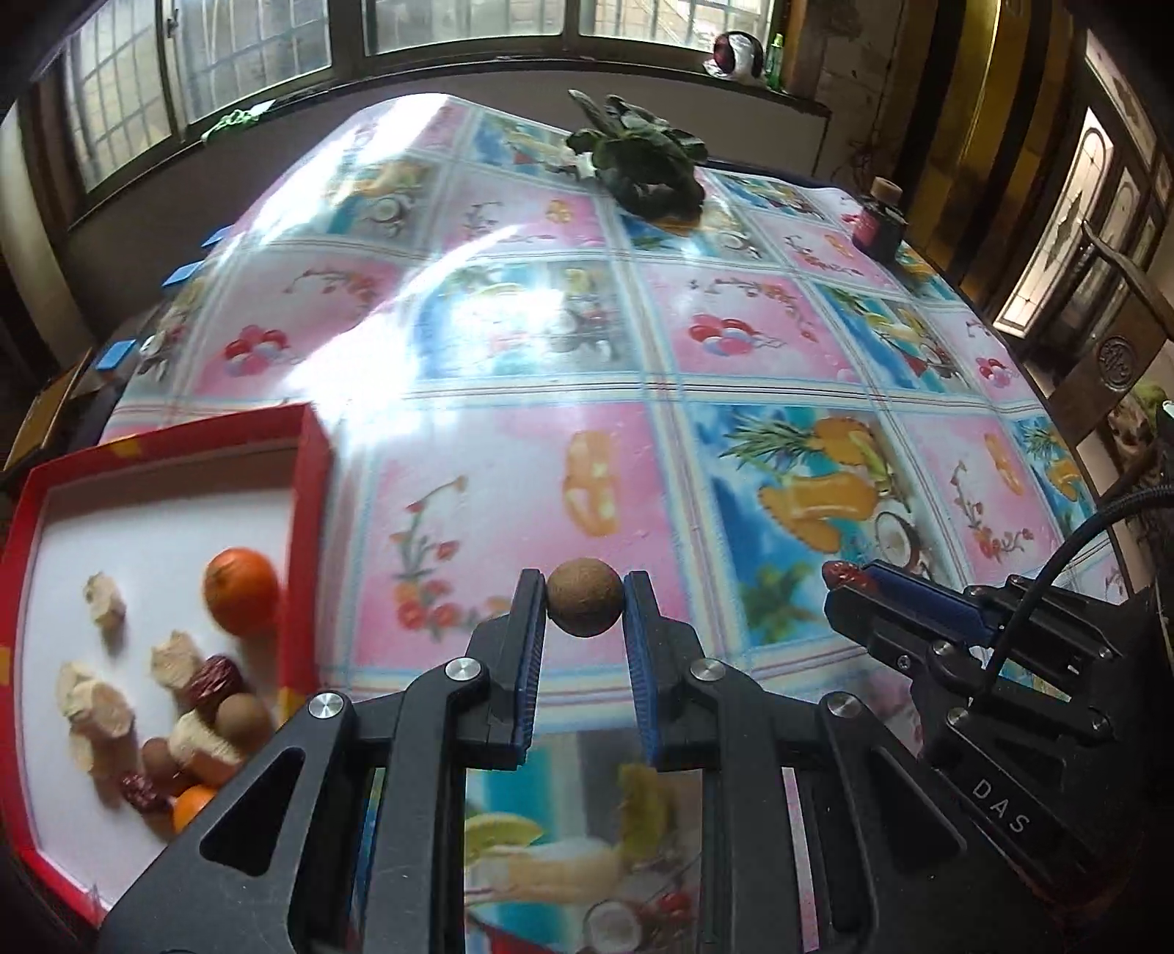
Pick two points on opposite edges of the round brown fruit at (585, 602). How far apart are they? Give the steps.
True span ≈ 2.1 cm
Edge pixels: (583, 558), (587, 638)
Span in the image = √((587 - 583)² + (638 - 558)²) = 80 px
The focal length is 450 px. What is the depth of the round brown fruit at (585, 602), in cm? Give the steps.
Depth = focal length · true span / span in the image = 450 · 2.1 / 80 = 11.8 cm
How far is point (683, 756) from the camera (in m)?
0.066
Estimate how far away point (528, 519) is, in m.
0.185
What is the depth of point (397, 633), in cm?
15.4
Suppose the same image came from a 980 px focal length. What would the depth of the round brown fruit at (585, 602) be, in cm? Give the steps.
Depth = focal length · true span / span in the image = 980 · 2.1 / 80 = 25.7 cm
